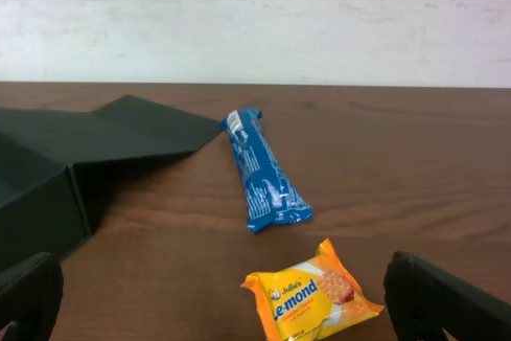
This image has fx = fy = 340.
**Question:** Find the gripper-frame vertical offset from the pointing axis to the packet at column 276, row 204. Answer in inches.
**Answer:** 3.7 down

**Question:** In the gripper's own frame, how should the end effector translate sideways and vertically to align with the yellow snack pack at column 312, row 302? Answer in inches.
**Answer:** 2.5 right / 4.6 down

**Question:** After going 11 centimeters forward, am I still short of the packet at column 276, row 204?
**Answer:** Yes

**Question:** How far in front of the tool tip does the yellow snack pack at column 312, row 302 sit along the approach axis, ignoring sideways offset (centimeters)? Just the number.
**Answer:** 9.7

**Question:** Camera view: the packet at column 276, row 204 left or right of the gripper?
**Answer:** right

